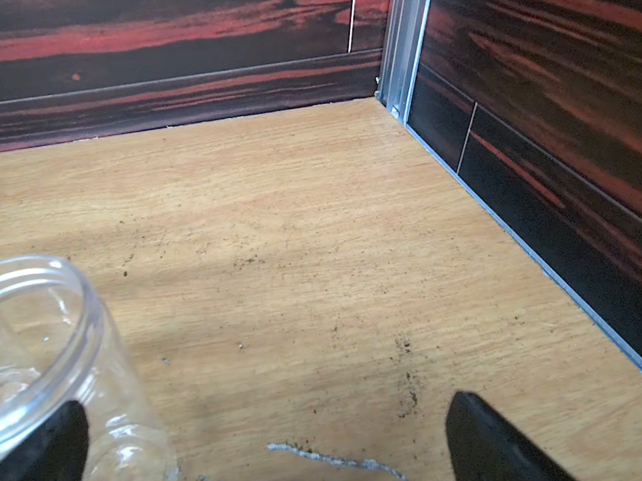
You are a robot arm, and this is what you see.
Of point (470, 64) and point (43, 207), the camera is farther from point (470, 64).
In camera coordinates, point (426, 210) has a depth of 324 millimeters.
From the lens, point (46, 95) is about 353 millimeters away.
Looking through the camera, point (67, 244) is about 266 millimeters away.
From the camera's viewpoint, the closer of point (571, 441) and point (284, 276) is point (571, 441).
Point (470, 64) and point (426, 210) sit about 170 millimeters from each other.
